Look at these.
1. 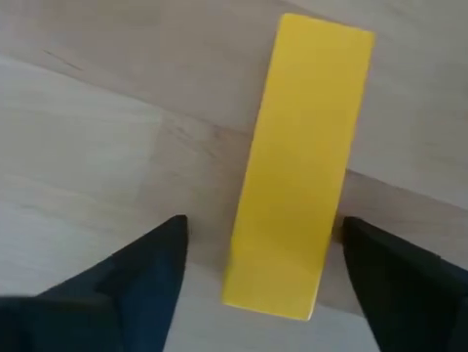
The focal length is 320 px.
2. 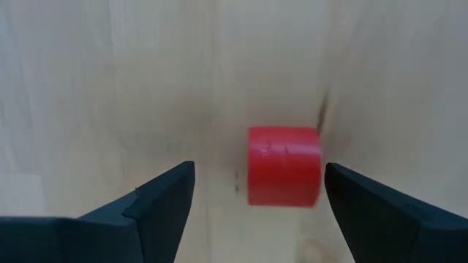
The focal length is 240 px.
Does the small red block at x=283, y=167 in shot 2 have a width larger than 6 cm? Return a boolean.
False
